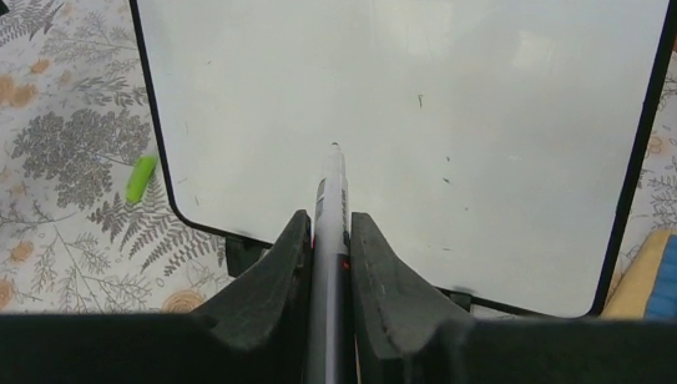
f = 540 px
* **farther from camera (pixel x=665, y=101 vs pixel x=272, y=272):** pixel x=665, y=101
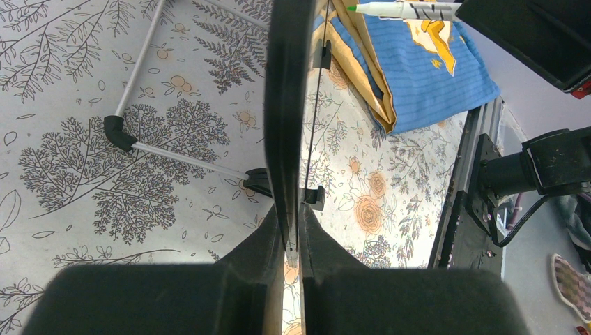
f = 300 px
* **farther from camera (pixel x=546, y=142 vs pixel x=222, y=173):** pixel x=546, y=142
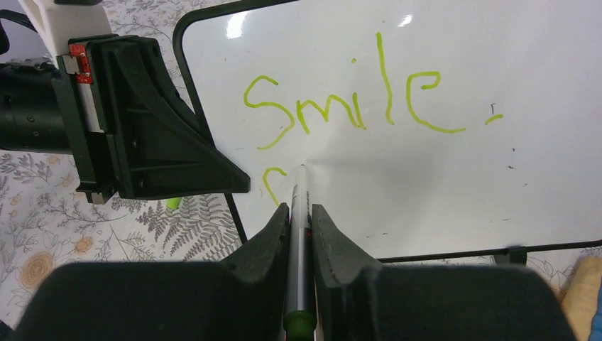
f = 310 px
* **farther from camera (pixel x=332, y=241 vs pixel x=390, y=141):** pixel x=390, y=141
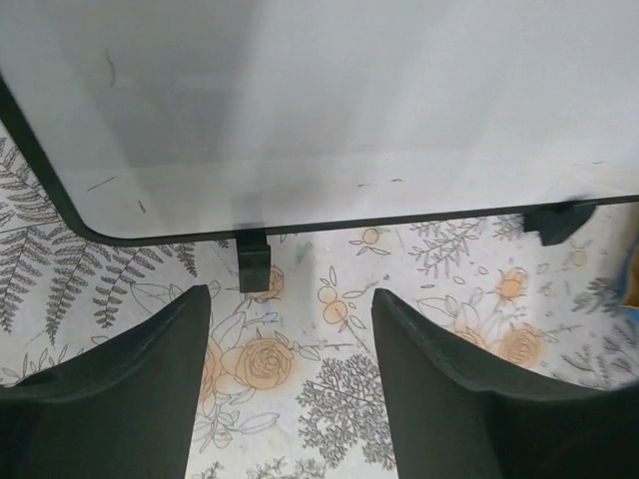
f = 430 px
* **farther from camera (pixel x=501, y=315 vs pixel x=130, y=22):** pixel x=501, y=315
